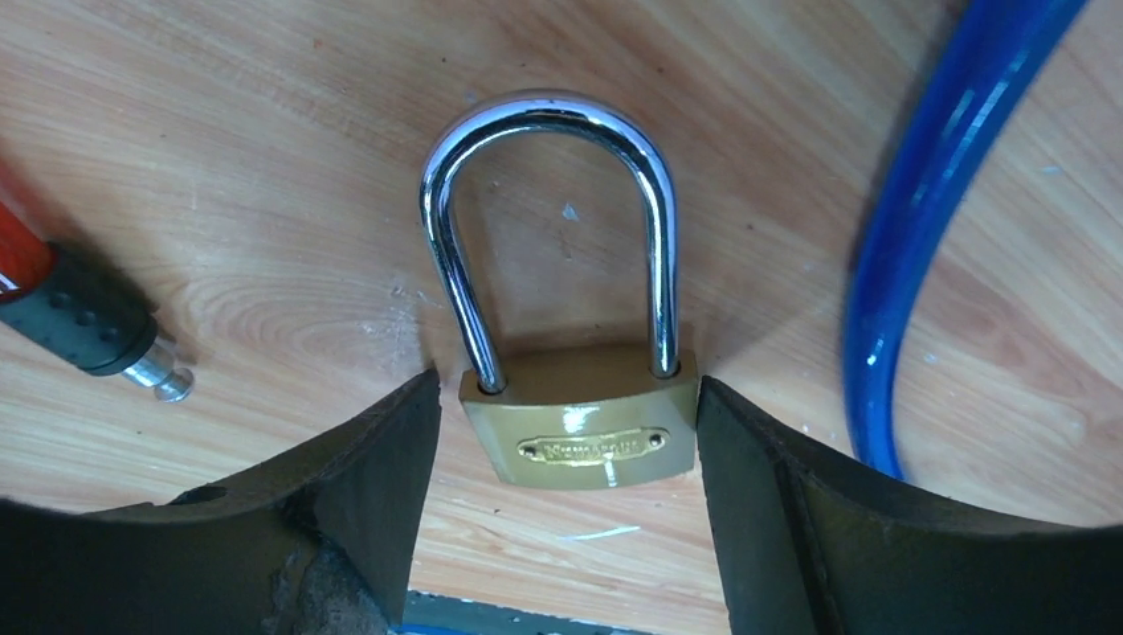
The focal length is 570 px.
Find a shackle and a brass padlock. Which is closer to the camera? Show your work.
Shackle: at (531, 111), depth: about 9.0 cm
Brass padlock: at (583, 420), depth: about 13.5 cm
Depths: 9.0 < 13.5
Closer: shackle
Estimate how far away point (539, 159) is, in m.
0.102
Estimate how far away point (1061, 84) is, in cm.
9.2
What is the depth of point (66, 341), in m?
0.114
